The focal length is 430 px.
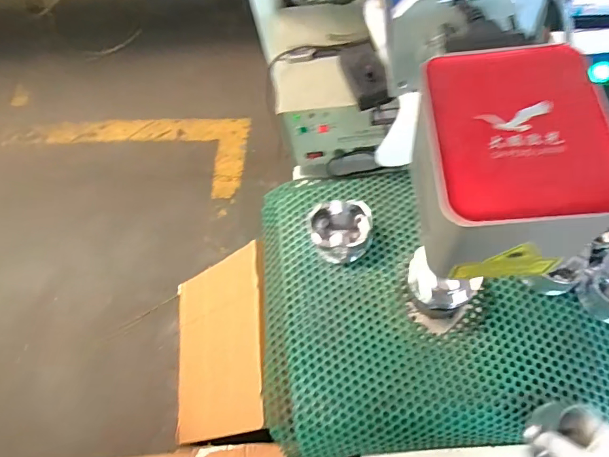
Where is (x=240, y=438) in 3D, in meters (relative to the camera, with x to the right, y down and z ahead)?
(-0.164, 0.547, 1.132)

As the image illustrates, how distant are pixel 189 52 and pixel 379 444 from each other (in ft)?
6.83

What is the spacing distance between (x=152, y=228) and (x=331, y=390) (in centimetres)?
119.4

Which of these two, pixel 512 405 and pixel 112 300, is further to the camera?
pixel 112 300

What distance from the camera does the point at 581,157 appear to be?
220mm

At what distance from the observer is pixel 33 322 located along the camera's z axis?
1.49 m

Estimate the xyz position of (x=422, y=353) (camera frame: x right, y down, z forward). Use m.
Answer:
(0.154, 0.162, 0.542)

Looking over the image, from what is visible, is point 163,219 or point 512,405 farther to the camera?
point 163,219

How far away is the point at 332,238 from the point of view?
0.57m

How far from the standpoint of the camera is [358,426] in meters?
0.52

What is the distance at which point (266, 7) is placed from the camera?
655mm

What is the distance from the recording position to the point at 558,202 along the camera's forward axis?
0.21 metres

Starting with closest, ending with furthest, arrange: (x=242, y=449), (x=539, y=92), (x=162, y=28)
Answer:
(x=539, y=92) < (x=242, y=449) < (x=162, y=28)

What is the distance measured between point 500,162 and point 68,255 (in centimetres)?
155.7

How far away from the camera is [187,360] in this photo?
129.2 centimetres

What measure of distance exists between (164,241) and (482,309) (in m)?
1.25

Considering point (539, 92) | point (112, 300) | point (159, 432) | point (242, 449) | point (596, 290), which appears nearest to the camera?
point (539, 92)

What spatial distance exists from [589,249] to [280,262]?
0.41 meters

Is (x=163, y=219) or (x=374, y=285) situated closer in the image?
(x=374, y=285)

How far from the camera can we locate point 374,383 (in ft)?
1.76

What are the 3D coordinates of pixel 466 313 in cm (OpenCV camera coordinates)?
(22.1, 11.5, 56.3)

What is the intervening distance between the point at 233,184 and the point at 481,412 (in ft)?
4.06

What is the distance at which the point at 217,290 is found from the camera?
1.28 meters
